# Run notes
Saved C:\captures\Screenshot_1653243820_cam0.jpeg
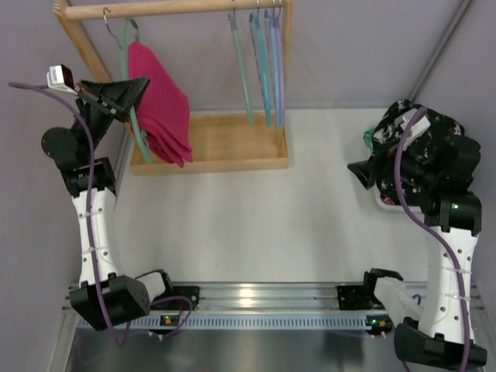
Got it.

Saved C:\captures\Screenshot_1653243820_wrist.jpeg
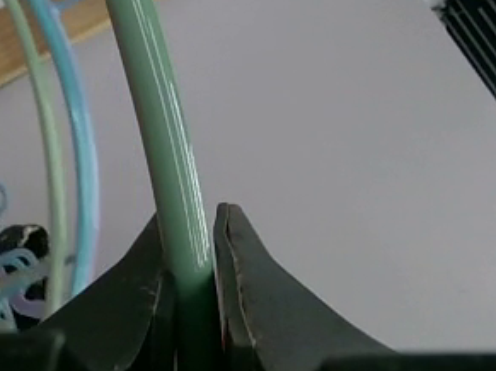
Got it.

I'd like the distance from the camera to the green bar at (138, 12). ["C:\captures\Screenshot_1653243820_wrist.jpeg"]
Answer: about 9.4 cm
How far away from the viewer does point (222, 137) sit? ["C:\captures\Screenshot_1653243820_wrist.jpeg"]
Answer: about 102.8 cm
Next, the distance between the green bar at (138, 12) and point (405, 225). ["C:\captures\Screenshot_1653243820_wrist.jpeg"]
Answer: about 95.2 cm
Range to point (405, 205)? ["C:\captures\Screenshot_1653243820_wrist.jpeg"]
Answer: about 101.2 cm
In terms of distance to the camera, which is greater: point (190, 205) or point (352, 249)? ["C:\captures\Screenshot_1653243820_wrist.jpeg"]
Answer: point (352, 249)
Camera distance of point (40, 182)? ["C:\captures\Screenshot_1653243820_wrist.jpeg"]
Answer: about 103.7 cm
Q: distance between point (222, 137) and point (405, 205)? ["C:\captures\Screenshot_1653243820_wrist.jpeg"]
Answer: about 29.0 cm
